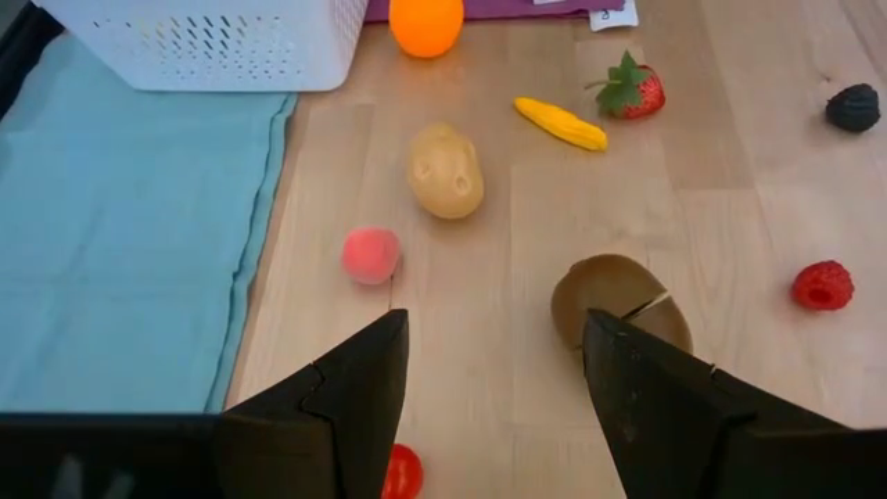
The displacement taking the white basket located at (186, 46) to the strawberry located at (632, 94), expressed in the camera's left/right, up/down and forward/back, is 277 millimetres right, 38 millimetres down and 19 millimetres back.
The gripper lines up with the raspberry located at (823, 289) by moving to the right.
The white basket located at (186, 46) is the target; the vertical direction the potato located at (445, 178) needs to travel in the image is up.
Looking at the gripper, you'd find the brown kiwi off to the right in this shot.
